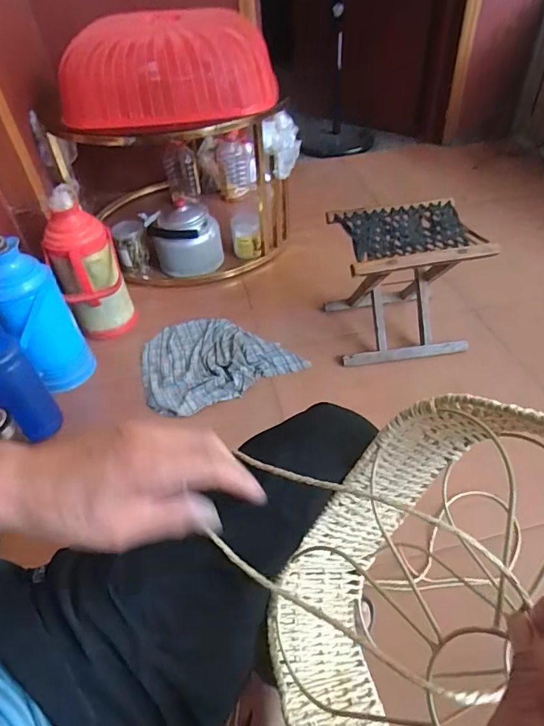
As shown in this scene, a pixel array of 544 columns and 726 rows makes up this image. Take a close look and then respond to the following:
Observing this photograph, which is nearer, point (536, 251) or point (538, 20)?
point (536, 251)

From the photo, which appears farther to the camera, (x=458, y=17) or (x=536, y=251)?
(x=458, y=17)

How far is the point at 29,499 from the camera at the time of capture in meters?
0.295

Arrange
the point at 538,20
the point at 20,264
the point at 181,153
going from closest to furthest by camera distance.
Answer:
1. the point at 20,264
2. the point at 181,153
3. the point at 538,20

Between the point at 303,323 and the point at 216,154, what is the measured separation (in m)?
0.868

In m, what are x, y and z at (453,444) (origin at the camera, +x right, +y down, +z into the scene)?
(0.164, 0.074, 0.412)

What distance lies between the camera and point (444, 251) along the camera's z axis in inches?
37.34

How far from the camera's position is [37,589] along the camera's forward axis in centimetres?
37.2

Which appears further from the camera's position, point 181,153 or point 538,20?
point 538,20

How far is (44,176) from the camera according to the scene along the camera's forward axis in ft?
4.166

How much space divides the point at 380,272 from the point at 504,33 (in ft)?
5.955

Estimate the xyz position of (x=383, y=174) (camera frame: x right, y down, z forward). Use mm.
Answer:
(435, -736, 1774)

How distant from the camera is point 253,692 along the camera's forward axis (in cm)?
64.2

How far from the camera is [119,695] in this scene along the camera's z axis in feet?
1.068

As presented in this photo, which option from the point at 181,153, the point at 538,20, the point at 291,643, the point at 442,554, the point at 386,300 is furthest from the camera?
the point at 538,20

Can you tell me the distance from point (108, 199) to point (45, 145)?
57.6cm

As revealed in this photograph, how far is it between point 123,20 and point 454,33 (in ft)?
5.267

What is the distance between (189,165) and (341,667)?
1668mm

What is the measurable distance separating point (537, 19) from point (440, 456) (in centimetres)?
234.8

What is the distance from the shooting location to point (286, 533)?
1.235ft

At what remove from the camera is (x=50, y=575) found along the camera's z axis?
37.7 cm

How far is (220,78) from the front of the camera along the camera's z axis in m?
1.182

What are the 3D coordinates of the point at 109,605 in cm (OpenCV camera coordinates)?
(-12.3, 18.4, 34.6)
